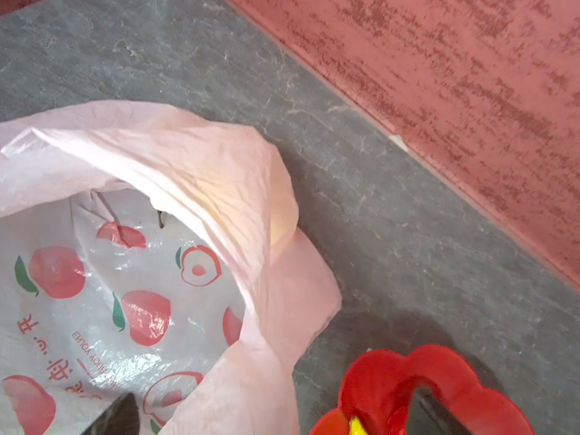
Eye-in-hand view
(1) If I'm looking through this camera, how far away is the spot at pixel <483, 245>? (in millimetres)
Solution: Approximately 492 millimetres.
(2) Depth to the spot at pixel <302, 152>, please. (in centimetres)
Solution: Approximately 48.2 centimetres.
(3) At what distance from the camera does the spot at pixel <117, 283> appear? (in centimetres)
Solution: Approximately 33.6 centimetres.
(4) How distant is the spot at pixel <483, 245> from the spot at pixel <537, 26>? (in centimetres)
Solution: Approximately 25.8 centimetres.
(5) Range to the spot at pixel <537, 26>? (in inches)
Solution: Approximately 14.6 inches.
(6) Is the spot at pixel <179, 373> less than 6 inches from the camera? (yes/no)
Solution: No.
